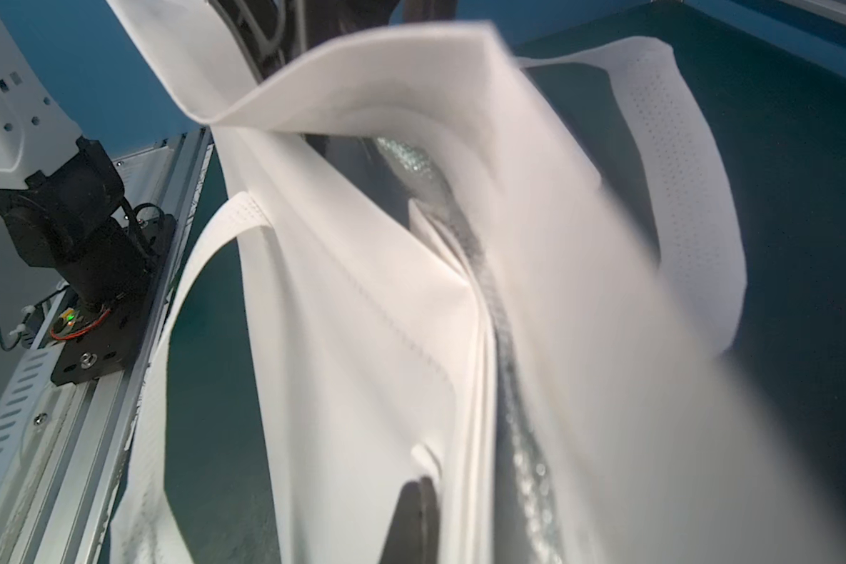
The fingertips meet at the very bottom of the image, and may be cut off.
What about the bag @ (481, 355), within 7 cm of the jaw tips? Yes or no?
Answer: Yes.
